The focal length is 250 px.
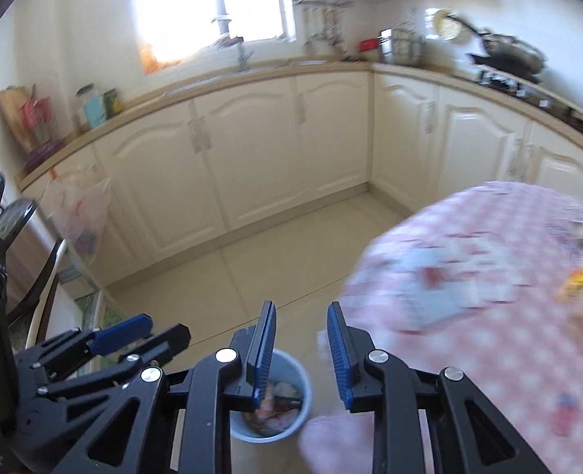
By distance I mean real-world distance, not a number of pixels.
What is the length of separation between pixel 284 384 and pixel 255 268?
57.7cm

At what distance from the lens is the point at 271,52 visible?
4.171 ft

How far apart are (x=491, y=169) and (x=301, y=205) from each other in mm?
947

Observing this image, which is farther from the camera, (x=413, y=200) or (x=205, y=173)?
(x=413, y=200)

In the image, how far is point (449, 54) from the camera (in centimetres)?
96.5

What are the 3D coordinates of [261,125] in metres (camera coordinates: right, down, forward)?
(-0.126, -0.471, 0.985)

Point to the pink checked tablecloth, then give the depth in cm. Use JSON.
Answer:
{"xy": [504, 348], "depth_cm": 10.2}

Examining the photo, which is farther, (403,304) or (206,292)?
(206,292)

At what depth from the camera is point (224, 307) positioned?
995 millimetres

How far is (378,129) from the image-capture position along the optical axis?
118.6 centimetres

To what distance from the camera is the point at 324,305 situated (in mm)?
954

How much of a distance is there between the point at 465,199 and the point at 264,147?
957 millimetres

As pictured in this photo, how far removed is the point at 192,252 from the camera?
1.20 m

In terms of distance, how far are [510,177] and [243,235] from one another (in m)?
1.24

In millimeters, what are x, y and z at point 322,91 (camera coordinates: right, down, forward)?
(135, -655, 996)

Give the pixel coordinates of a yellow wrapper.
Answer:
(581,283)

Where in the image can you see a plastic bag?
[83, 217]

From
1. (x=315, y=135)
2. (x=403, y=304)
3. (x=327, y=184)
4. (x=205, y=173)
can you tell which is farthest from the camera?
(x=327, y=184)

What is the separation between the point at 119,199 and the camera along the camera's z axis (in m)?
0.88

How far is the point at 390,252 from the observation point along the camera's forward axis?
191 millimetres
